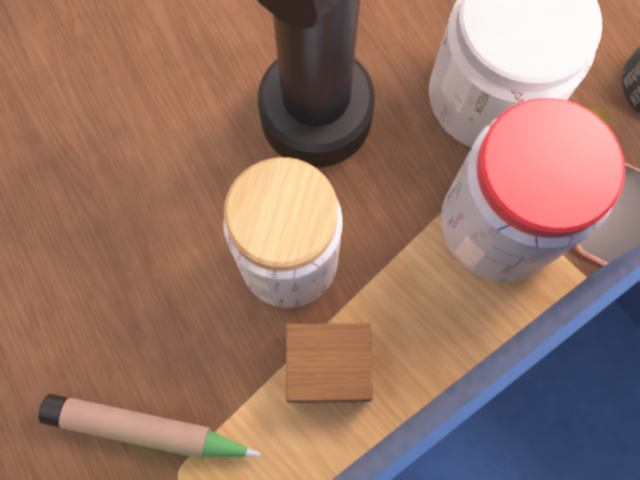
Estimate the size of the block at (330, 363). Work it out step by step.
Actual size: about 5.0 cm
Opposite edges: (286, 363), (371, 363)
Size in the image = 371 - 286 = 85 px
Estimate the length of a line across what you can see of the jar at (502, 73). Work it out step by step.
Actual size: about 9.6 cm
Opposite edges: (432, 73), (586, 73)
Size in the image = 586 - 432 = 154 px
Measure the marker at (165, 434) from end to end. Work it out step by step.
Actual size: about 13.3 cm
Opposite edges: (40, 407), (260, 455)
Size in the image = sqrt((260 - 40)^2 + (455 - 407)^2) = 225 px
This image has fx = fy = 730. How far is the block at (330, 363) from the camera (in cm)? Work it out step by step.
Distance = focal length * actual size / size in the image = 730 * 5.0 / 85 = 42.9 cm
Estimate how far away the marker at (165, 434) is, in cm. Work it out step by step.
Distance = focal length * actual size / size in the image = 730 * 13.3 / 225 = 43.2 cm
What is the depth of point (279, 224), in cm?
36.5
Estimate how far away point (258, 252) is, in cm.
36.1
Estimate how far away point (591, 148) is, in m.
0.374
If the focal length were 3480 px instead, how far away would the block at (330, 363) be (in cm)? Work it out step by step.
Distance = focal length * actual size / size in the image = 3480 * 5.0 / 85 = 204.7 cm
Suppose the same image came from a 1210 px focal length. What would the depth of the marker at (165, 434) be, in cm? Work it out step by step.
Distance = focal length * actual size / size in the image = 1210 * 13.3 / 225 = 71.5 cm
